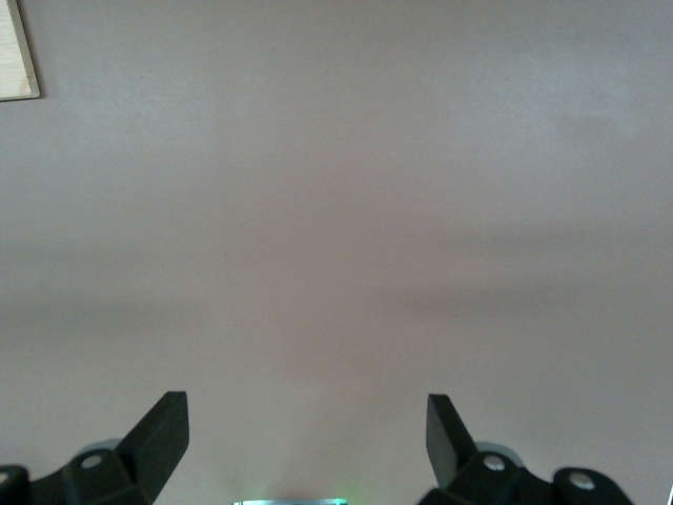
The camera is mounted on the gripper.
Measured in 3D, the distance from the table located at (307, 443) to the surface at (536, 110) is 23.9 in.
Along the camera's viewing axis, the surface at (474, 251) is 23.3 in out.
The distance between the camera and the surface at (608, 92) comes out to 21.2 in.
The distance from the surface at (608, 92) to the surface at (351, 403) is 22.8 in.
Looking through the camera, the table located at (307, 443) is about 26.2 in away.
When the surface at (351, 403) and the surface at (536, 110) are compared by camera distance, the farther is the surface at (351, 403).
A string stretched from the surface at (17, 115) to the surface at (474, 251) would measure 25.4 in.
